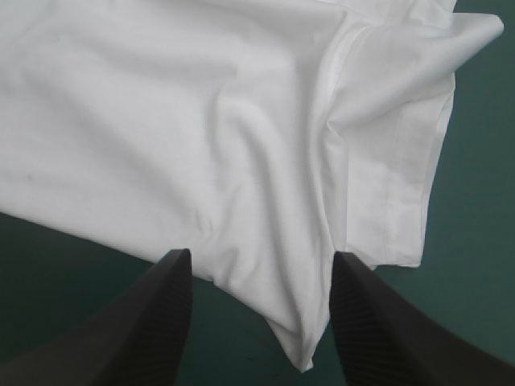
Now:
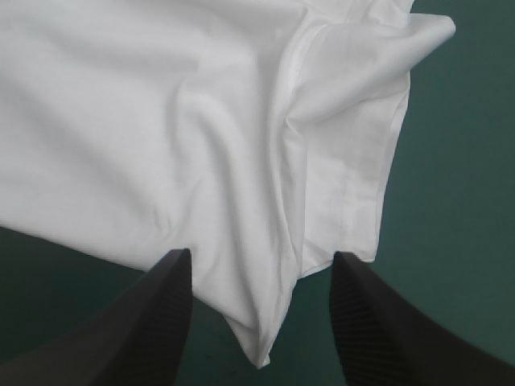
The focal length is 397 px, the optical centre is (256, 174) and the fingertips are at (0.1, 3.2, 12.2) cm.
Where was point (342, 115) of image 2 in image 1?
[384, 117]
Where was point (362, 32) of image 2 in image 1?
[404, 33]
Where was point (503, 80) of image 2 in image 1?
out of view
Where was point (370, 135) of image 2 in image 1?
[414, 137]
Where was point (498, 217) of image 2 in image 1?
out of view
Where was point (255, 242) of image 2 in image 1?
[296, 245]
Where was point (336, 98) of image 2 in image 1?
[378, 100]
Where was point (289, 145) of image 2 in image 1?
[329, 149]
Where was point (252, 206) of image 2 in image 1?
[292, 209]
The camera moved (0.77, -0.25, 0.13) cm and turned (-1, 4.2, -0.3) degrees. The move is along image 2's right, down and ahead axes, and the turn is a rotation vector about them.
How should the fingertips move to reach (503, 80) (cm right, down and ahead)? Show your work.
In image 1: out of view, so can't triangulate
Depth by eye ≈ 28.4 cm
Right of the camera ≈ 17.5 cm
Down from the camera ≈ -6.7 cm
Offset = (right, down, depth) − fingertips = (17.5, -6.7, 28.4) − (0.1, 3.2, 12.2) = (17.4, -9.9, 16.2) cm
If I closed now, would that point be between the fingertips? no
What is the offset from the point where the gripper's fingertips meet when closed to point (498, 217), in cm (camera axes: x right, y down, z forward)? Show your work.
In image 1: out of view, so can't triangulate
Depth by eye ≈ 27.2 cm
Right of the camera ≈ 16.4 cm
Down from the camera ≈ 2.9 cm
Offset = (right, down, depth) − fingertips = (16.4, 2.9, 27.2) − (0.1, 3.2, 12.2) = (16.3, -0.3, 15.0) cm
If I closed now, would that point be between the fingertips? no
